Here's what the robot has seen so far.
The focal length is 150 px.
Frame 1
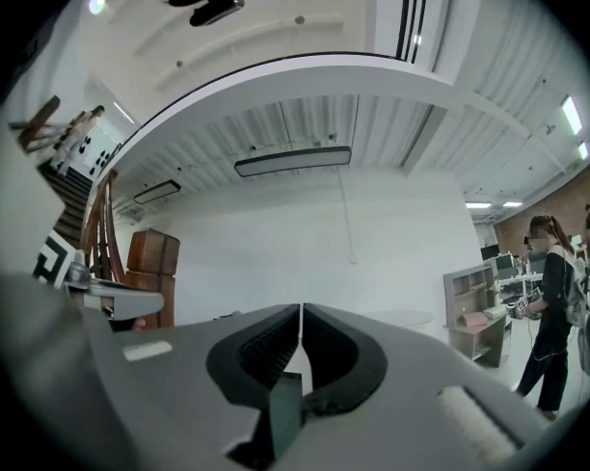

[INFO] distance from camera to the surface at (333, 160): 4.2 feet
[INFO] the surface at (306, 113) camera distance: 3.7 feet
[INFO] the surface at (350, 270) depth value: 4.8 feet
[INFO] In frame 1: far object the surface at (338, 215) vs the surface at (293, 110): The surface at (338, 215)
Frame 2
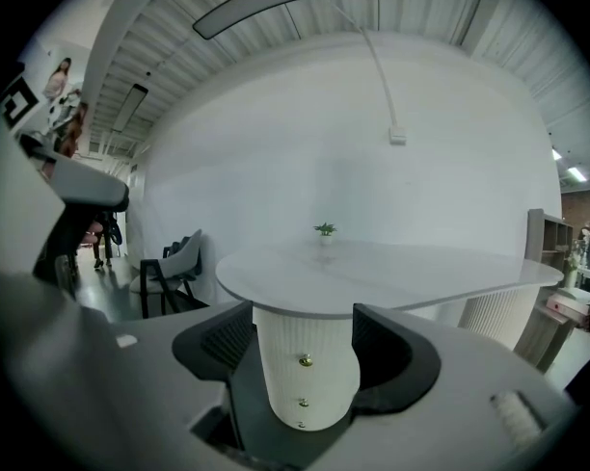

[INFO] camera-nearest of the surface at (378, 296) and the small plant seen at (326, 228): The surface at (378, 296)
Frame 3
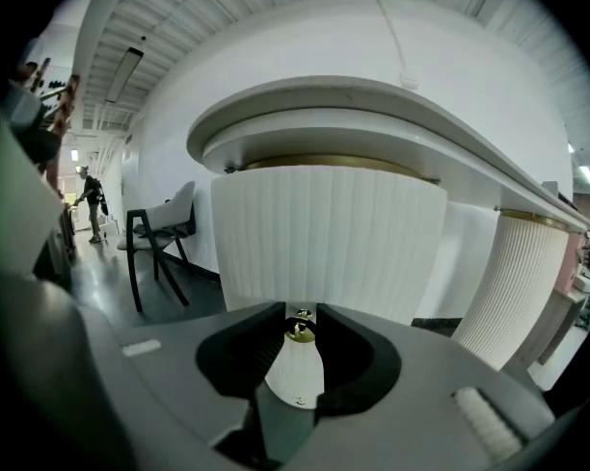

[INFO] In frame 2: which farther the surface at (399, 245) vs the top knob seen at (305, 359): The surface at (399, 245)
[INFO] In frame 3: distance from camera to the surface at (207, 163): 0.6 feet
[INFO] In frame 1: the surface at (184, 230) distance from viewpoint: 6.8 feet
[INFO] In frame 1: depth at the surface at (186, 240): 6.5 feet
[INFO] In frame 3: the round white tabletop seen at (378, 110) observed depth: 0.2 feet
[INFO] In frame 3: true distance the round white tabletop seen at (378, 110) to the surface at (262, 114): 0.3 feet
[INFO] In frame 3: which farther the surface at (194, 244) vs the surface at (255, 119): The surface at (194, 244)
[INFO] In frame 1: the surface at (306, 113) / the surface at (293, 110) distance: 0.4 feet
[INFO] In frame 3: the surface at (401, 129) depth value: 0.3 feet
